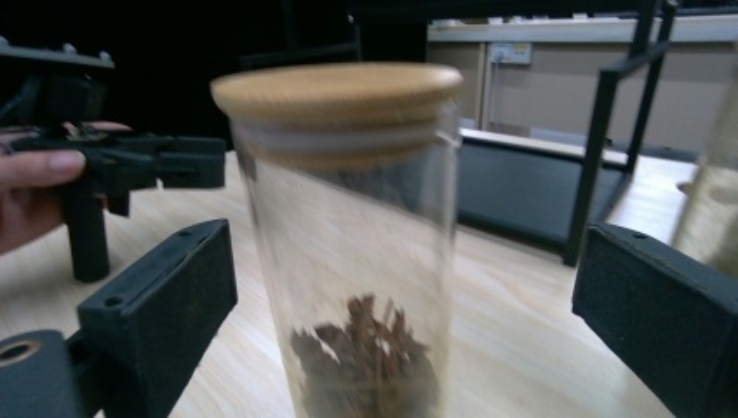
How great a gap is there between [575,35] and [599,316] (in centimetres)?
167.7

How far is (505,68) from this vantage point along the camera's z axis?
166.4 centimetres

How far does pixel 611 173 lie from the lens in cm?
40.0

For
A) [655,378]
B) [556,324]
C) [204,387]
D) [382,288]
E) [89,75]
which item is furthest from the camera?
[89,75]

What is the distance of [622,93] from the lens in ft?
4.585

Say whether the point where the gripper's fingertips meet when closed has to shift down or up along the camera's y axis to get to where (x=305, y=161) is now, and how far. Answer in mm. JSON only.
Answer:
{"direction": "up", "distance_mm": 18}

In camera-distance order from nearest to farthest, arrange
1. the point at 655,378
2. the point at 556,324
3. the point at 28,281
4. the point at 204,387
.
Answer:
the point at 655,378 < the point at 204,387 < the point at 556,324 < the point at 28,281

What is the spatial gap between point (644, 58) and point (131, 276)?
1.049 feet

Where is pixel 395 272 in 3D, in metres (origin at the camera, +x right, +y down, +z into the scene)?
(0.008, 0.018, 0.109)

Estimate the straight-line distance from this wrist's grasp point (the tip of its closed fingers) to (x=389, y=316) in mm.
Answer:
26

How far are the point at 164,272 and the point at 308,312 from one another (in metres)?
0.052

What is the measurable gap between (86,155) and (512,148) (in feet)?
1.435

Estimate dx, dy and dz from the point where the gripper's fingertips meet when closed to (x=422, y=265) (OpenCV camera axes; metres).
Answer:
(0.007, 0.010, 0.000)

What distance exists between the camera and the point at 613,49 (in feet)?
4.478

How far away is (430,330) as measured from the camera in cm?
12.6

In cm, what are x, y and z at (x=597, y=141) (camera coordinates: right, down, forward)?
(14.2, -4.1, 23.3)

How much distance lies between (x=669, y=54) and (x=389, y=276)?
5.341ft

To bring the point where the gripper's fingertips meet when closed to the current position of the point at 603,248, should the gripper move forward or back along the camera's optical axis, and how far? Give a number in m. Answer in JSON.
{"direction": "back", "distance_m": 0.027}

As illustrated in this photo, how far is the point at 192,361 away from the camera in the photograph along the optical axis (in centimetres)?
7.3

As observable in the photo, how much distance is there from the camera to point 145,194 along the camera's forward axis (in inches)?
17.02

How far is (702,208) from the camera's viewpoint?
0.152m

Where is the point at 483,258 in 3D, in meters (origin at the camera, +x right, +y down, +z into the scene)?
(0.088, 0.038, 0.291)

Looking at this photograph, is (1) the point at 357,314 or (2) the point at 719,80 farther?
(2) the point at 719,80

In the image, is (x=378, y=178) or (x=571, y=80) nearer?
(x=378, y=178)

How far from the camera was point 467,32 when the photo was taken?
1.694m

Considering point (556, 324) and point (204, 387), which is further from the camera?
point (556, 324)
